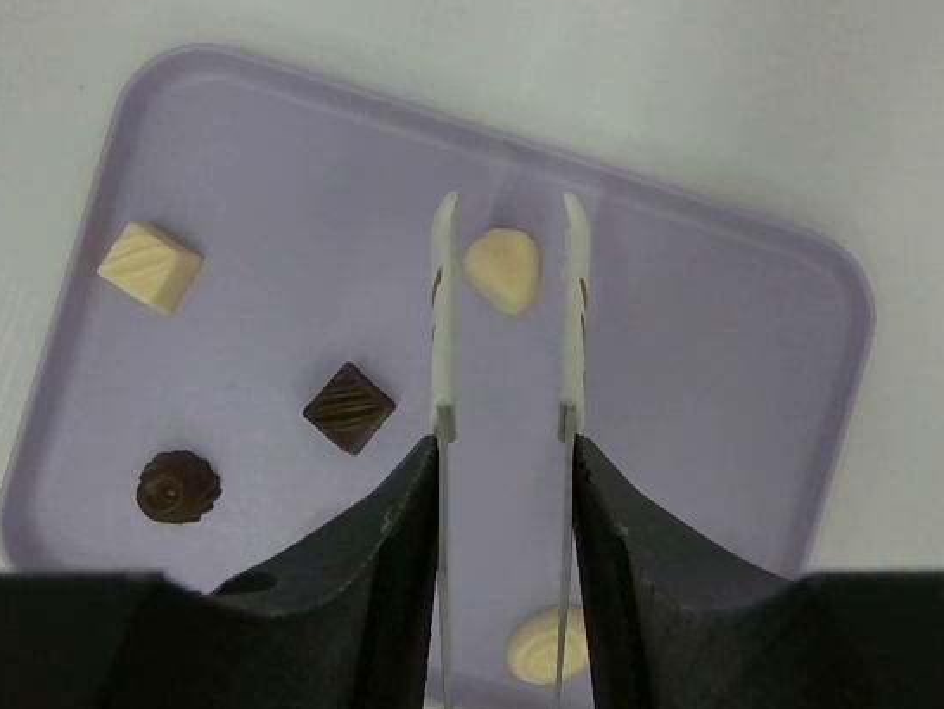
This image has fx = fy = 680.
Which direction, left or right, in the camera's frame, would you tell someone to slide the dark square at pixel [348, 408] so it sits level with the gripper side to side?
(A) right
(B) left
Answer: A
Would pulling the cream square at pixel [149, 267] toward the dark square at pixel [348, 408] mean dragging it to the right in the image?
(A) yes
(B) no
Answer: A
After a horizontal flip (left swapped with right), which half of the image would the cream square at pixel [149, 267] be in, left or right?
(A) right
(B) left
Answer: A
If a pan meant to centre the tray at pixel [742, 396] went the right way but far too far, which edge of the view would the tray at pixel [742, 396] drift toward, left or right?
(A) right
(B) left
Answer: B
